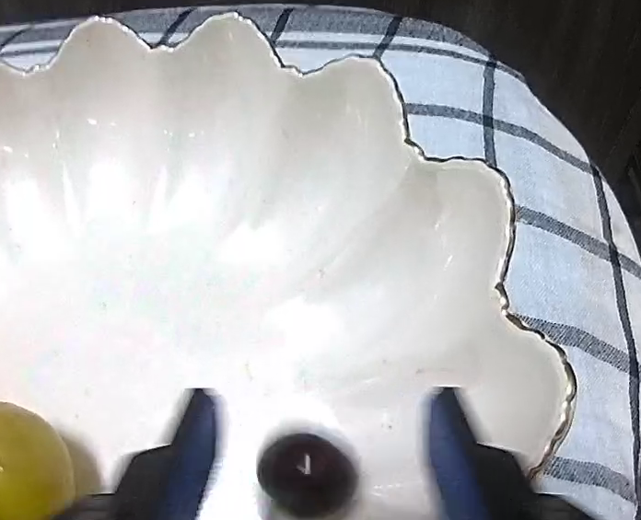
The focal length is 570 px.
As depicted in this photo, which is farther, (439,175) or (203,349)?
(203,349)

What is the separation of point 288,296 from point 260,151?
5.7 centimetres

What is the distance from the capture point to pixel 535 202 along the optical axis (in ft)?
0.774

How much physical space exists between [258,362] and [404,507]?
76mm

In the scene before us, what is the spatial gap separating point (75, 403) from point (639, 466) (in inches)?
8.34

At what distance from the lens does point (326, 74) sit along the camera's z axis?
0.641ft

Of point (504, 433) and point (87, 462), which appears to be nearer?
point (504, 433)

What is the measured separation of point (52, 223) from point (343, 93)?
13.7 centimetres

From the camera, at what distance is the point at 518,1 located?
0.534 metres

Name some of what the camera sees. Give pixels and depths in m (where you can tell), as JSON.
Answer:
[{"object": "blue-and-white checked cloth", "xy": [555, 206], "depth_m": 0.236}, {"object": "dark fruit", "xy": [307, 473]}, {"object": "white scalloped bowl", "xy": [132, 169], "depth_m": 0.230}, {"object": "green fruit", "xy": [0, 473], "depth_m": 0.133}]

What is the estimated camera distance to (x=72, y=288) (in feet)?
0.717

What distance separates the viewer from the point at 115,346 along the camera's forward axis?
204 mm

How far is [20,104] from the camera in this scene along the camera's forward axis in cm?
21.7

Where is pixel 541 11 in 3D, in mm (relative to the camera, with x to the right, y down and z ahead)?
(239, -269, 540)

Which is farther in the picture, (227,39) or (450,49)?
(450,49)

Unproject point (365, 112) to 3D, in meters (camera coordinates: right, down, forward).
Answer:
(0.015, -0.050, 0.189)

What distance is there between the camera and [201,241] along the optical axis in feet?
0.737

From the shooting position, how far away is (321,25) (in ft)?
1.003
